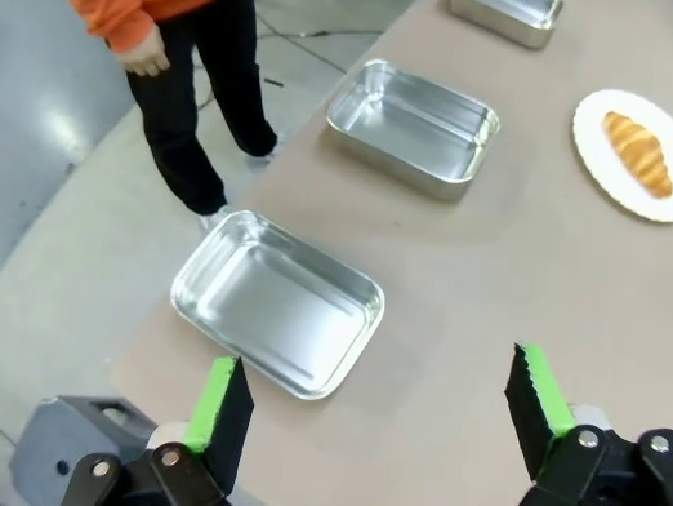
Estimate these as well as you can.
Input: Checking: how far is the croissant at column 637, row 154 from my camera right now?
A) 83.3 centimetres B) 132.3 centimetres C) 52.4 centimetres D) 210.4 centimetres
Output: C
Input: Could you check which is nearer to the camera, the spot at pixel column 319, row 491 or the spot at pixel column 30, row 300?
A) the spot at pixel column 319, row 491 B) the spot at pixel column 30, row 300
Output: A
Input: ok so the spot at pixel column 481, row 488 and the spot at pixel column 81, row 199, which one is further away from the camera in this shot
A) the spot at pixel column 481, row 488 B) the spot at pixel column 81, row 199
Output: B
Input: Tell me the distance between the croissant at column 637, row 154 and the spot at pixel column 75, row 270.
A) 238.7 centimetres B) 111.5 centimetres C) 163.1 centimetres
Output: C
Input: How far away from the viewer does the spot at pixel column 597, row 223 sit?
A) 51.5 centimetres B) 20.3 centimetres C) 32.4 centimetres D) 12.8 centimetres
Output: A
